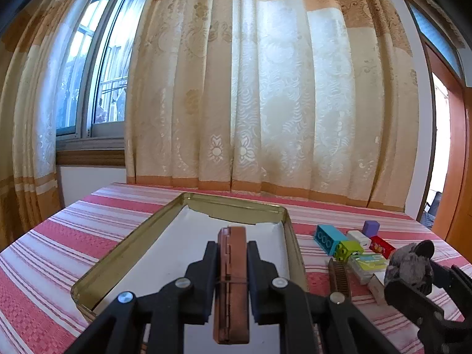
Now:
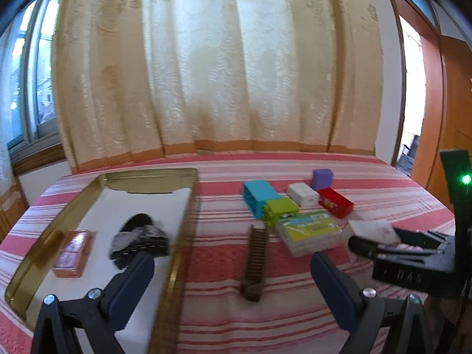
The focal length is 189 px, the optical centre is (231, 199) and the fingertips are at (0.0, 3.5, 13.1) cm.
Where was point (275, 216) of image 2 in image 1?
[347, 253]
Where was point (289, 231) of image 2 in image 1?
[360, 264]
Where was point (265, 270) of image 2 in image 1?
[349, 289]
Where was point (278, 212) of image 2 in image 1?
[350, 250]
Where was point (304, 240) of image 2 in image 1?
[371, 270]
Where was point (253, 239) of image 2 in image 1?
[334, 269]
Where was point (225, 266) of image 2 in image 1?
[317, 287]
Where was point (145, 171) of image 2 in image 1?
[230, 200]
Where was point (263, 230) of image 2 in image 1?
[339, 263]
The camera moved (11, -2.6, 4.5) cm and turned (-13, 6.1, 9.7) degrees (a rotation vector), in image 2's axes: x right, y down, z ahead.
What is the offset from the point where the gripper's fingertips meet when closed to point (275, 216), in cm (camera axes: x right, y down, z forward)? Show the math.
Same point in image 1: (347, 253)
Lens distortion: too large to triangulate
Depth ~ 23.6 cm
Right of the camera = (x - centre x) * depth / focal length = (275 - 231) * 23.6 / 189 = 5.5 cm
Down from the camera = (y - centre y) * depth / focal length = (216 - 199) * 23.6 / 189 = 2.1 cm
Offset = (right, down, depth) - fingertips = (5.5, 2.1, 23.6) - (0.0, 3.5, 13.1) = (5.5, -1.4, 10.5) cm
Would the fingertips close on that exact spot? no
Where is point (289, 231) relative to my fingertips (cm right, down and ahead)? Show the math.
Same point in image 1: (360, 264)
Lens distortion: too large to triangulate
Depth ~ 21.0 cm
Right of the camera ~ 6.7 cm
Down from the camera ~ 3.7 cm
Offset = (right, down, depth) - fingertips = (6.7, 3.7, 21.0) - (0.0, 3.5, 13.1) = (6.7, 0.2, 7.9) cm
Would the fingertips close on that exact spot? no
